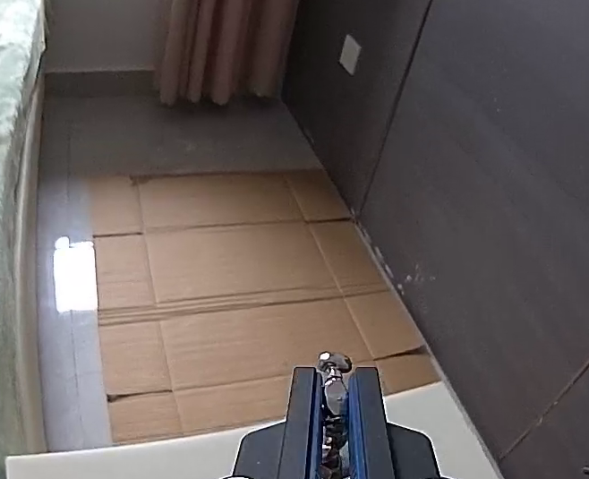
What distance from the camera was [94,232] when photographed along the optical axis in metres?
1.267

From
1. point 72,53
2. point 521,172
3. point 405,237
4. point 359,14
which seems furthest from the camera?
point 72,53

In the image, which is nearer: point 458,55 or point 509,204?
point 509,204

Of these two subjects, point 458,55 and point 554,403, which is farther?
point 458,55

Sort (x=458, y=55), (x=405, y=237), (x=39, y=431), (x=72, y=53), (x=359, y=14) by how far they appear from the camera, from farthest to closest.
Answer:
(x=72, y=53)
(x=359, y=14)
(x=405, y=237)
(x=458, y=55)
(x=39, y=431)

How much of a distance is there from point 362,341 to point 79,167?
89.5 centimetres

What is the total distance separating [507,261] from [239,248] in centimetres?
64.1

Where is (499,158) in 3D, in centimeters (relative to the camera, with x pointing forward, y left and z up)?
(93.6, -36.8, 14.6)

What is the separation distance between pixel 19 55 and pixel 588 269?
3.612 feet

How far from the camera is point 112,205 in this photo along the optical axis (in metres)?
1.351

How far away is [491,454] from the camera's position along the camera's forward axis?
3.231 feet

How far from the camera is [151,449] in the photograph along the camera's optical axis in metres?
0.448

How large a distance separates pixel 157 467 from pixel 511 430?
0.739 m

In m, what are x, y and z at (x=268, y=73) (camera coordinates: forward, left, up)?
(1.766, 0.088, 0.546)

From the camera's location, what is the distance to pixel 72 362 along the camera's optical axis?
0.989 m

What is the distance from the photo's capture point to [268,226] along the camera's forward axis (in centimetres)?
140.0

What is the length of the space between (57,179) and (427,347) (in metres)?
1.034

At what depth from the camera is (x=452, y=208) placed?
1077mm

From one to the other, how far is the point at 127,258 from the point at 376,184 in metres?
0.626

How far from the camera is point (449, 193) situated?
108.2cm

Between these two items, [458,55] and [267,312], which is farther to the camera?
[267,312]

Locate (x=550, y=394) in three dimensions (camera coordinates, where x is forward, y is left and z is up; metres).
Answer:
(0.841, -0.434, -0.265)

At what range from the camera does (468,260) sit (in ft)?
3.415
